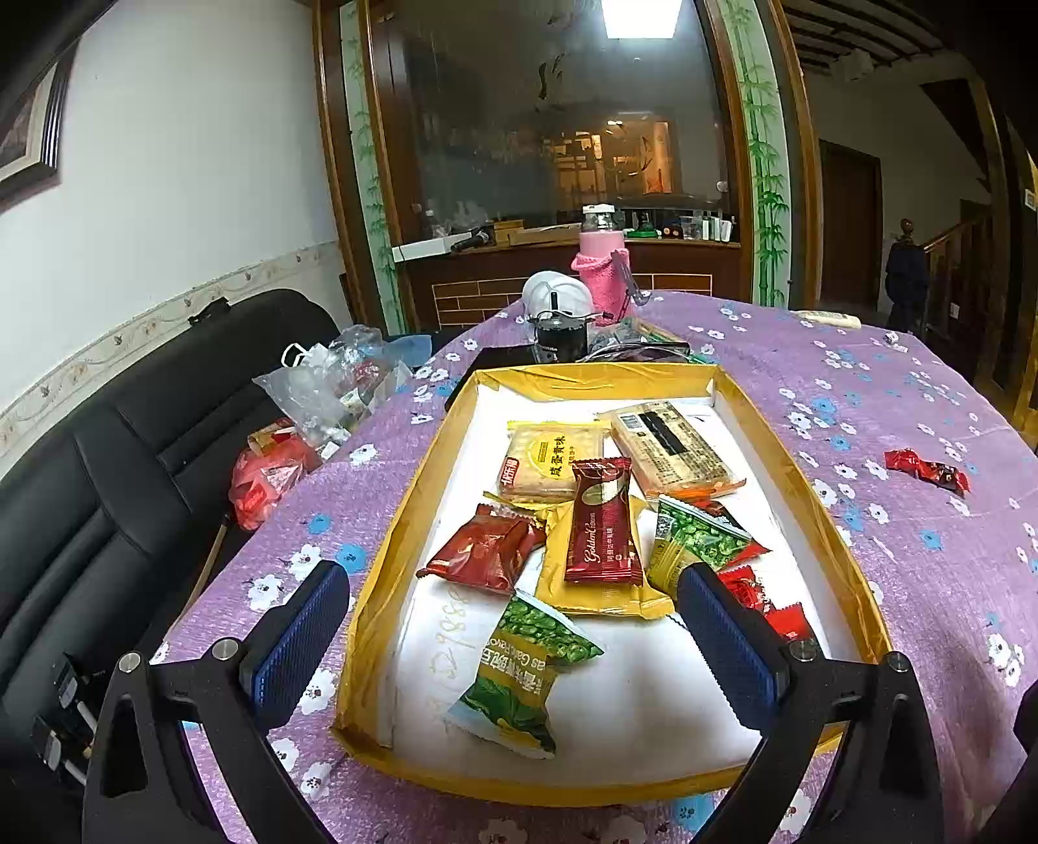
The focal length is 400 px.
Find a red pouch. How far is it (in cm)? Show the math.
Location: (487, 552)
Endpoints: (457, 529), (515, 582)
Apparent span = sqrt((515 - 457)^2 + (582 - 529)^2) = 79 px
True span: about 4.0 cm
Distance from the camera = focal length * true span / apparent span = 400 * 4.0 / 79 = 20.3 cm
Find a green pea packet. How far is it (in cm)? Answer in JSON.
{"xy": [526, 669], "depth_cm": 13.4}
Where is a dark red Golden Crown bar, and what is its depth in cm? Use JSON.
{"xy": [601, 523], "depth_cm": 18.4}
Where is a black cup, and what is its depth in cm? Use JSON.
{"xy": [562, 335], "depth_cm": 42.2}
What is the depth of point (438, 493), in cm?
25.9
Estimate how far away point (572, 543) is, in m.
0.181
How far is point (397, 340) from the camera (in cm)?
125.4
